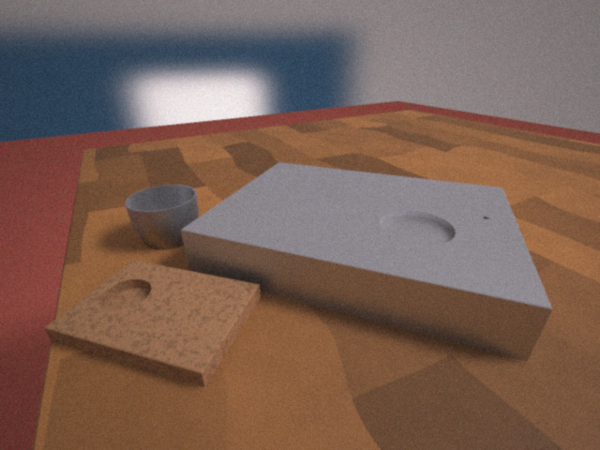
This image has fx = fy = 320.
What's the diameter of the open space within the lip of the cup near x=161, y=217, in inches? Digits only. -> 2.0
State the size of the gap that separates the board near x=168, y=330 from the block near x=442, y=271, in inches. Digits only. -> 0.2
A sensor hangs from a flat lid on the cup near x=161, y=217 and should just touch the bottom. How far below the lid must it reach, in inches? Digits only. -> 1.3
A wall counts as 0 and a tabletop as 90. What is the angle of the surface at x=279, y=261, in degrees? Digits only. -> 0
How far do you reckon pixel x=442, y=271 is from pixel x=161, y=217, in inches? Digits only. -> 7.6
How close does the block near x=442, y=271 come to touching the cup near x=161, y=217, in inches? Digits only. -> 0.8
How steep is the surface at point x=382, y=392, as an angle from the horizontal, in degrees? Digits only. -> 0
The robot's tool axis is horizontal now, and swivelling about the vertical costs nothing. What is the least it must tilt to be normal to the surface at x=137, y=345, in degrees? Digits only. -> 90
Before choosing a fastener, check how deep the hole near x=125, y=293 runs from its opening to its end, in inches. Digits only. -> 0.3
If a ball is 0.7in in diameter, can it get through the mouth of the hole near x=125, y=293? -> Yes.
